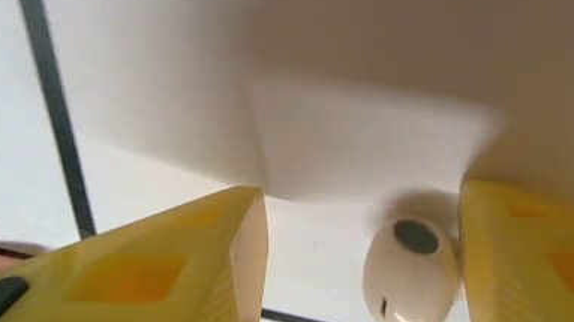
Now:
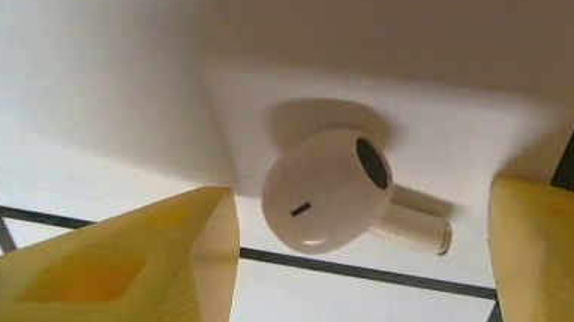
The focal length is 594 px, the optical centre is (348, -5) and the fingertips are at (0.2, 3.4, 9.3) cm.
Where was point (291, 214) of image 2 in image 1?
[381, 309]
